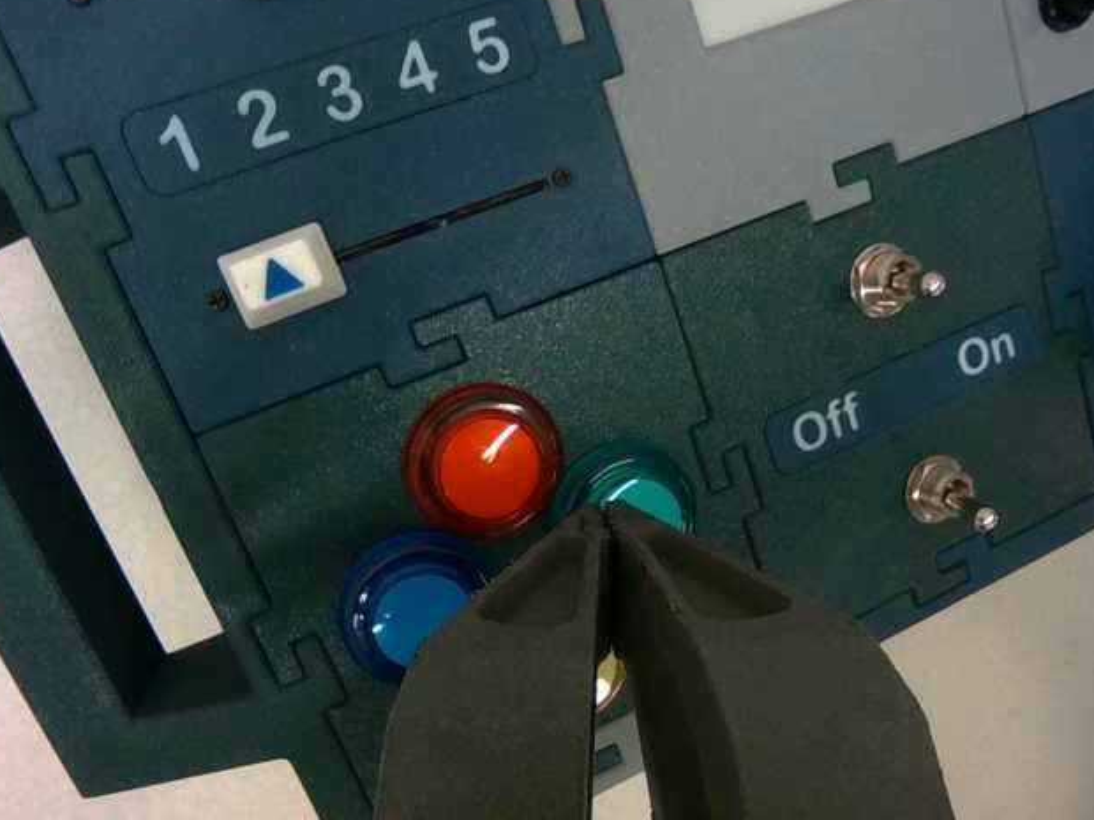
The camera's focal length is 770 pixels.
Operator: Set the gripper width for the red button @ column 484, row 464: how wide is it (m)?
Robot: 0.032 m
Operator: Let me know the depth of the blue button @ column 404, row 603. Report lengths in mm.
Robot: 149 mm
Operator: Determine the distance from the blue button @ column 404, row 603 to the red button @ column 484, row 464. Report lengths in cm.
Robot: 3.1 cm
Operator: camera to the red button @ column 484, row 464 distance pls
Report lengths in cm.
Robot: 14.9 cm
